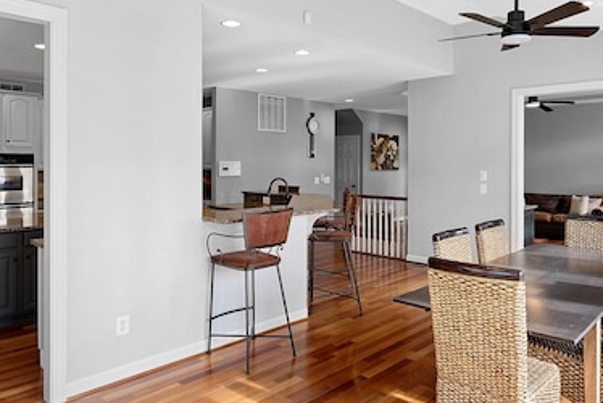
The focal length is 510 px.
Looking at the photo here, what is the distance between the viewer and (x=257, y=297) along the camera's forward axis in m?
4.15

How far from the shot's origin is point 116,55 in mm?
3102

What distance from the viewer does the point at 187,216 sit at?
3578mm

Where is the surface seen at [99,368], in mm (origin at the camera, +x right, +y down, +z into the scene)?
(-1205, 984, 3208)

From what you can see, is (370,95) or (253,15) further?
(370,95)

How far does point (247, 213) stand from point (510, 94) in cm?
384

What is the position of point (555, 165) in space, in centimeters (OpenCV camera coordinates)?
(504, -74, 994)

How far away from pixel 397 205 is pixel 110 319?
4.62 metres

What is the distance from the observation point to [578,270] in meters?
3.17

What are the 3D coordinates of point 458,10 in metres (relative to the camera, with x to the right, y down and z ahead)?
(1.75, -2.13, 5.46)

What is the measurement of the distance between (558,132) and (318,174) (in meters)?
5.02

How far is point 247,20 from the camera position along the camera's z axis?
12.5 feet

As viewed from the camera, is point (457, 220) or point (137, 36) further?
point (457, 220)

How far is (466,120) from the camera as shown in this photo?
6.18 m

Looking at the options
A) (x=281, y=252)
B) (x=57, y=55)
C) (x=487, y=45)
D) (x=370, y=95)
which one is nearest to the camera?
(x=57, y=55)

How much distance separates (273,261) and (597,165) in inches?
322

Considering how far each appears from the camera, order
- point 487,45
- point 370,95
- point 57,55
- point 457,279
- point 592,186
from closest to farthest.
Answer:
point 457,279
point 57,55
point 487,45
point 370,95
point 592,186

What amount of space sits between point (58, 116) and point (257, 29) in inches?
72.0

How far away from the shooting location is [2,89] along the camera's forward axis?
659 cm

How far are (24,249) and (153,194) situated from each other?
1.77 m

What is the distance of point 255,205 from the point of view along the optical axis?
17.3 feet

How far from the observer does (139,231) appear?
3318mm
